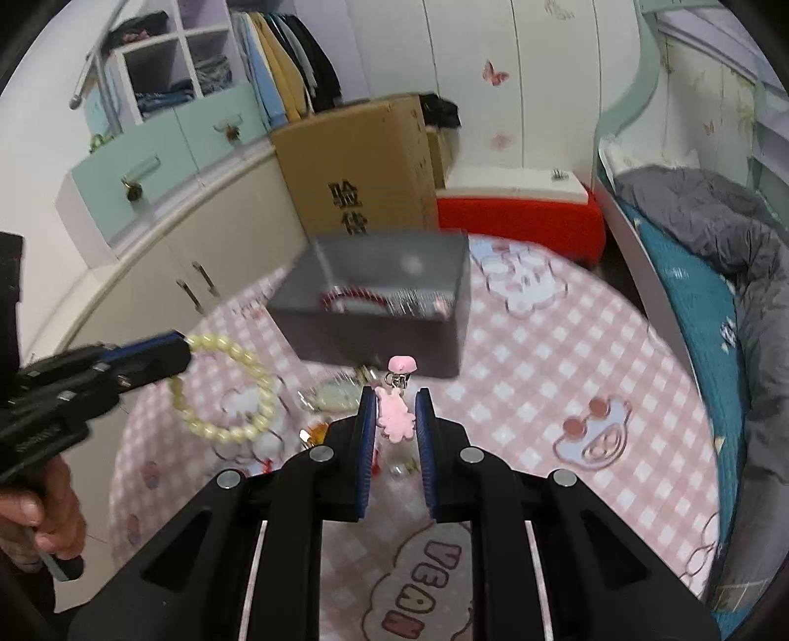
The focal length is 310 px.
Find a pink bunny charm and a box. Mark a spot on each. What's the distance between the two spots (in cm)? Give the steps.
Pink bunny charm: at (395, 417), depth ≈ 13.1 cm
Box: at (375, 336), depth ≈ 20.4 cm
Difference across the image ≈ 3.5 cm
Depth difference = 20.4 − 13.1 = 7.3 cm
Straight-line distance = √(difference across the image² + depth difference²) = √(3.5² + 7.3²) = 8.1 cm
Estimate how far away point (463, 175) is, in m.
1.29
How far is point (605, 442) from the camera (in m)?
0.16
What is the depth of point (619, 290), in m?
1.12
